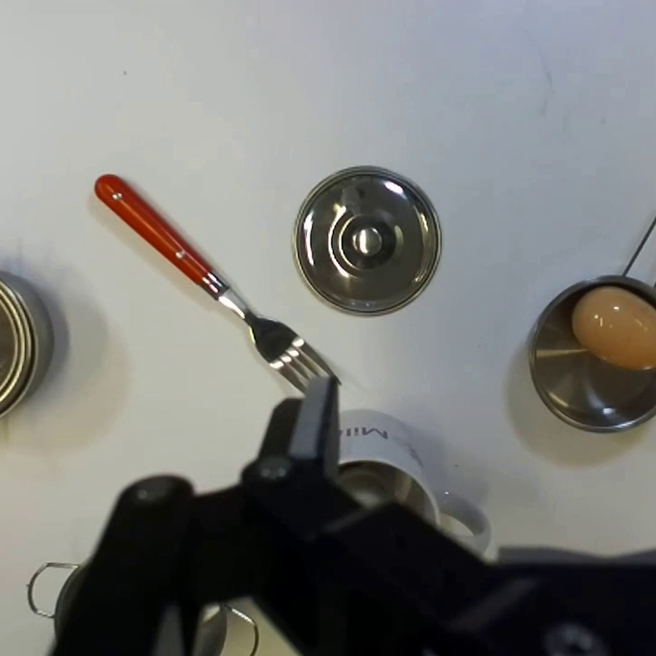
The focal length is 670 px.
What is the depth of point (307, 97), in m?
0.409
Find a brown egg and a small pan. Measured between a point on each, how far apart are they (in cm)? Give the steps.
Brown egg: pixel (622, 329), depth ~ 39.9 cm
Small pan: pixel (601, 402), depth ~ 42.4 cm
Difference across the image ~ 4.6 cm
Depth difference = 42.4 - 39.9 = 2.5 cm
Distance = sqrt(difference across the image**2 + depth difference**2) = sqrt(4.6**2 + 2.5**2) = 5.2 cm
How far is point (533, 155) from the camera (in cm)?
41.9
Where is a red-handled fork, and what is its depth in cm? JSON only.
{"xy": [150, 229], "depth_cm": 40.7}
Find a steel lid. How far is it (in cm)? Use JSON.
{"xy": [366, 240], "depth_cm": 41.7}
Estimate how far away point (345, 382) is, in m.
0.431
